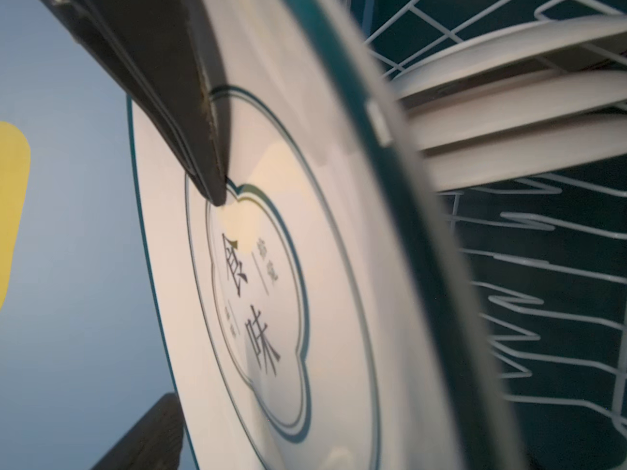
Relative to the dish rack at (614, 328), is steering to the left a move toward or away from it? away from
Compared with the spot now at the image centre, does the round white plate at (530, 98) slip out of the picture earlier or later when the camera turns left? earlier
